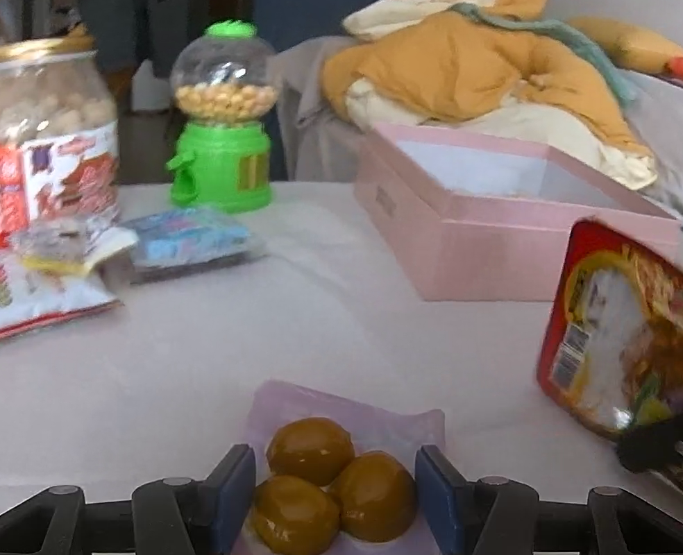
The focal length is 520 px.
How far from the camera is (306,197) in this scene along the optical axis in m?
0.446

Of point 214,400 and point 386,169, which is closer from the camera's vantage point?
point 214,400

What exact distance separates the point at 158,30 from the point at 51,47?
109.7 centimetres

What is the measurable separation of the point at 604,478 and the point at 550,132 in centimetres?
79.6

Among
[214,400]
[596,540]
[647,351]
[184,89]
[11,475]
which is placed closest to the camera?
[596,540]

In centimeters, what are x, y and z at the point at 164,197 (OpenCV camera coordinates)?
(-14.6, -6.9, 41.3)

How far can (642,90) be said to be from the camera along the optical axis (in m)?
1.027

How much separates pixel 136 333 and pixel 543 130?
2.698 feet

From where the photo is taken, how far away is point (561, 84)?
3.062 ft

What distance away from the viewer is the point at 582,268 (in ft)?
0.638

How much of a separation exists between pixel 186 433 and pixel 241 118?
270 mm

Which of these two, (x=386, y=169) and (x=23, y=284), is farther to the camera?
(x=386, y=169)

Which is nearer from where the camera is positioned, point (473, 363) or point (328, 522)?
point (328, 522)

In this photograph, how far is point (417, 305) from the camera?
0.297 metres

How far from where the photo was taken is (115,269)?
0.292 metres

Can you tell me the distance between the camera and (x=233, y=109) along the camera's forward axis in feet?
1.219

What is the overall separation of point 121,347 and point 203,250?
8.1cm

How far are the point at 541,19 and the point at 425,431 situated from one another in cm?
130.1

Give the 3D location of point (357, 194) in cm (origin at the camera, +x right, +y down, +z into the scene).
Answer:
(1.4, -7.3, 45.5)

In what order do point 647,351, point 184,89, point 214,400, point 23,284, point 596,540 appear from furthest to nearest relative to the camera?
point 184,89, point 23,284, point 214,400, point 647,351, point 596,540

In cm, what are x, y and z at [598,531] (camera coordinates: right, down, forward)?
(4.4, 4.2, 7.3)

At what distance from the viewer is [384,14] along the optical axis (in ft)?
3.902

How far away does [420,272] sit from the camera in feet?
1.011
